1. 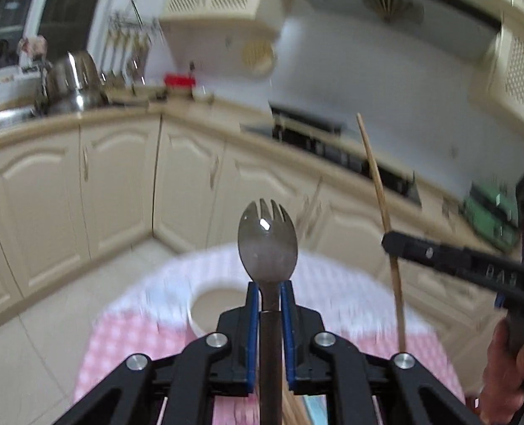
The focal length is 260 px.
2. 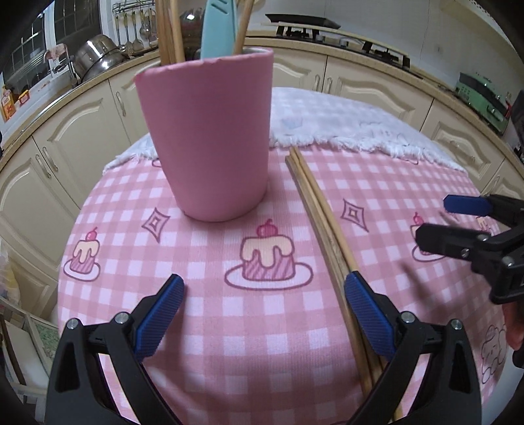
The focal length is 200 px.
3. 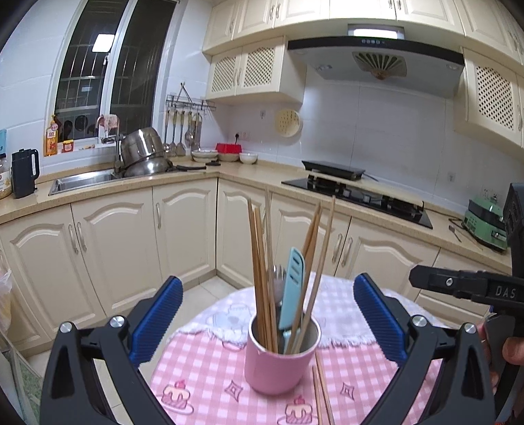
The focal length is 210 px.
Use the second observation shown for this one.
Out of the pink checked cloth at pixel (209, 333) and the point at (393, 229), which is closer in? the pink checked cloth at pixel (209, 333)
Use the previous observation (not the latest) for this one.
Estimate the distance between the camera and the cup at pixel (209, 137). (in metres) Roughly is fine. 0.09 m
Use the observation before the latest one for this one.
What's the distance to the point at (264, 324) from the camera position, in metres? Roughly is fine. 0.10 m
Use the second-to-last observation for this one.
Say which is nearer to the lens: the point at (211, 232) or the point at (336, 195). the point at (211, 232)
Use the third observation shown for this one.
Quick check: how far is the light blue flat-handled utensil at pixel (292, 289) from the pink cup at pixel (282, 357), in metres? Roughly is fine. 0.08 m
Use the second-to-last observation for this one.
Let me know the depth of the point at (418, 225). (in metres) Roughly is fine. 0.15 m
